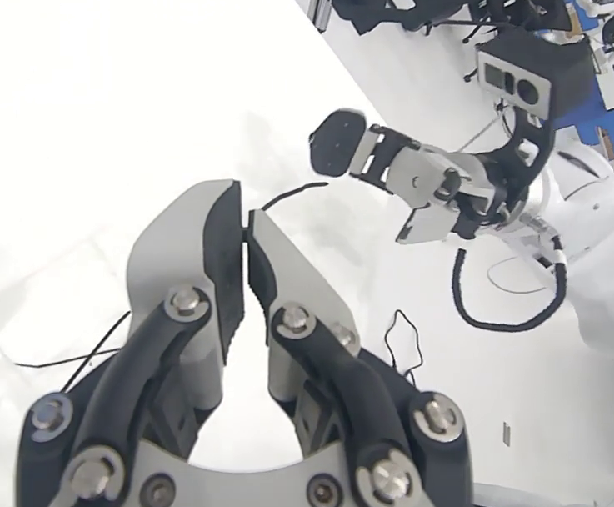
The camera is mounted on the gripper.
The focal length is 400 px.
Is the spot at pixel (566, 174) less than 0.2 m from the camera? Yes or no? No.
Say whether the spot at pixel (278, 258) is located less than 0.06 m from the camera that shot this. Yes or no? No.
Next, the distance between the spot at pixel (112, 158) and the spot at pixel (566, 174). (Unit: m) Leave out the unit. 0.373
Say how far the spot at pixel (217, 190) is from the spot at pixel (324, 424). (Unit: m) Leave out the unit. 0.066
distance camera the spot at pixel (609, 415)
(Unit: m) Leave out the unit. 4.669
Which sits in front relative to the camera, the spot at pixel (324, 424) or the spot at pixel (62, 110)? spot at pixel (324, 424)
